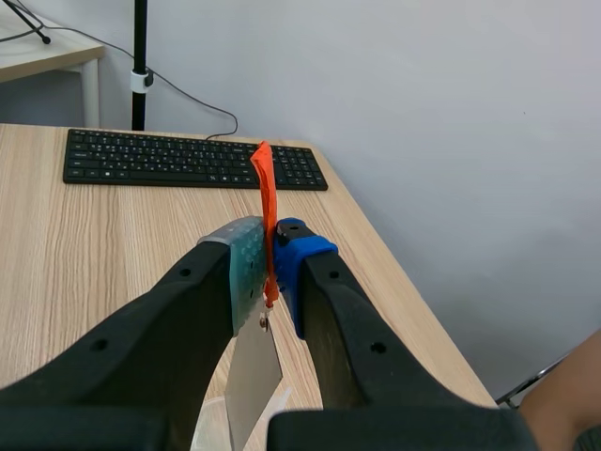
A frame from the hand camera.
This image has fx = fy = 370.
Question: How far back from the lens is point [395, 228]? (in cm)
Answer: 84.1

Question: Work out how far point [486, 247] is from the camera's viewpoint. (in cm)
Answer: 79.4

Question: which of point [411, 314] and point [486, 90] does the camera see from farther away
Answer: point [486, 90]

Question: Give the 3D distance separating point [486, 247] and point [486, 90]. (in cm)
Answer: 33.5

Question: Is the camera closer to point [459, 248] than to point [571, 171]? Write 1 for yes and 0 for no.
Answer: 0

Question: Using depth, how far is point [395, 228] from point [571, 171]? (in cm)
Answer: 34.8

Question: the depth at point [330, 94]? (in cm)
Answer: 72.7

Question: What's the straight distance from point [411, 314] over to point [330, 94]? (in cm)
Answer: 44.9

